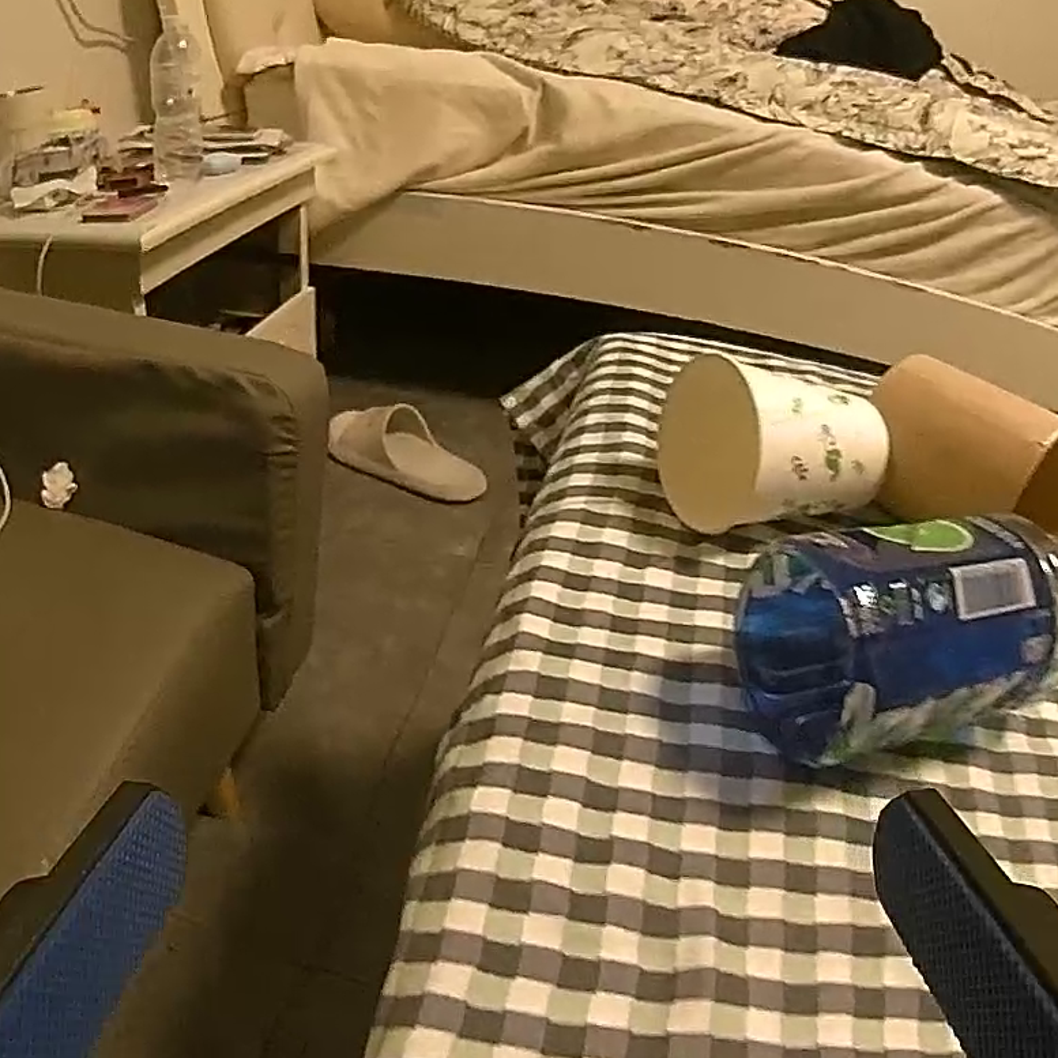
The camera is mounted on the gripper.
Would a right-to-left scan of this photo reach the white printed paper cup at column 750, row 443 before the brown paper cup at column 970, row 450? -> no
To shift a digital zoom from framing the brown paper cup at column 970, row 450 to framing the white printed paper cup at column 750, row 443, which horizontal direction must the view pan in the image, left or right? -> left
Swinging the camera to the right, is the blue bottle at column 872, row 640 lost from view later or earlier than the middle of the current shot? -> later
